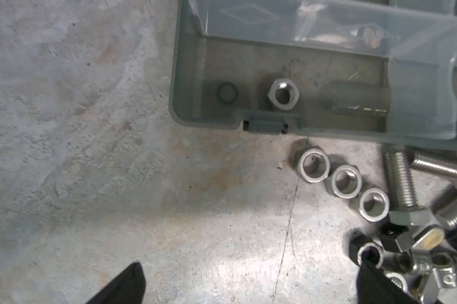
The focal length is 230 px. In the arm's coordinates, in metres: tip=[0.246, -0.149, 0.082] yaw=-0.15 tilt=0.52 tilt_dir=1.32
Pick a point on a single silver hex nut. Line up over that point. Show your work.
Single silver hex nut: at (284, 94)
Spot straight below the gripper: (242, 221)
Error right in the image ≈ 0.031 m
Error up in the image ≈ 0.089 m
Image right, in the arm's axes = (cos(yaw), sin(yaw)) = (cos(-0.15), sin(-0.15)) = (0.989, -0.149)
Image up, in the arm's axes = (-sin(yaw), cos(yaw)) = (0.149, 0.989)
Move = error right * image right + error up * image up = 0.031 * (0.989, -0.149) + 0.089 * (0.149, 0.989) = (0.044, 0.083) m
Target = tip + move = (0.246, -0.149) + (0.044, 0.083) = (0.290, -0.066) m
Distance to move = sqrt(0.044^2 + 0.083^2) = 0.094 m
Already lined up (within 0.02 m)? 0.094 >= 0.02, so no
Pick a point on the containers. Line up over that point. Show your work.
Containers: at (282, 15)
Spot straight below the gripper: (242, 221)
Error right in the image ≈ 0.022 m
Error up in the image ≈ 0.123 m
Image right, in the arm's axes = (cos(yaw), sin(yaw)) = (cos(-0.15), sin(-0.15)) = (0.989, -0.149)
Image up, in the arm's axes = (-sin(yaw), cos(yaw)) = (0.149, 0.989)
Move = error right * image right + error up * image up = 0.022 * (0.989, -0.149) + 0.123 * (0.149, 0.989) = (0.040, 0.118) m
Target = tip + move = (0.246, -0.149) + (0.040, 0.118) = (0.286, -0.031) m
Distance to move = sqrt(0.040^2 + 0.118^2) = 0.125 m
Already lined up (within 0.02 m)? 0.125 >= 0.02, so no
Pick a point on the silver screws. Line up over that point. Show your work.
Silver screws: at (400, 185)
Spot straight below the gripper: (242, 221)
Error right in the image ≈ 0.116 m
Error up in the image ≈ 0.025 m
Image right, in the arm's axes = (cos(yaw), sin(yaw)) = (cos(-0.15), sin(-0.15)) = (0.989, -0.149)
Image up, in the arm's axes = (-sin(yaw), cos(yaw)) = (0.149, 0.989)
Move = error right * image right + error up * image up = 0.116 * (0.989, -0.149) + 0.025 * (0.149, 0.989) = (0.118, 0.007) m
Target = tip + move = (0.246, -0.149) + (0.118, 0.007) = (0.364, -0.142) m
Distance to move = sqrt(0.118^2 + 0.007^2) = 0.118 m
Already lined up (within 0.02 m)? 0.118 >= 0.02, so no
